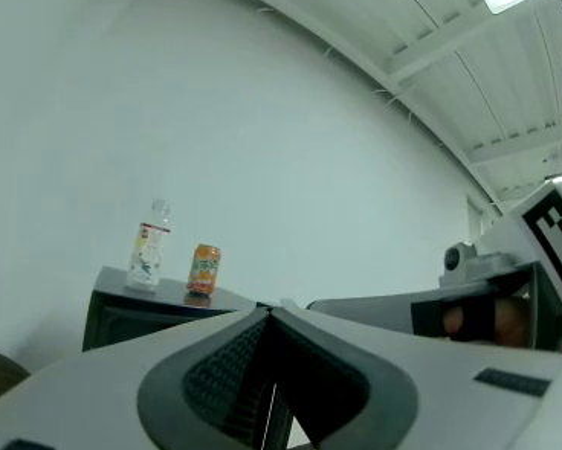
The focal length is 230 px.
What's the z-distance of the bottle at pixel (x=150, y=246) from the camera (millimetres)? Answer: 404 millimetres
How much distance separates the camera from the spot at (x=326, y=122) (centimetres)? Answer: 141.2 centimetres
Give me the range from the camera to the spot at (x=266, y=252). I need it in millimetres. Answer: 1112 millimetres
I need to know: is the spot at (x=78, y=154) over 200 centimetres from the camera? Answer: nope
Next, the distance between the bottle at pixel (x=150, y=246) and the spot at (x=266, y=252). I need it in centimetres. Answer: 73.5 centimetres
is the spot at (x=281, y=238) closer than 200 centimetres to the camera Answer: yep
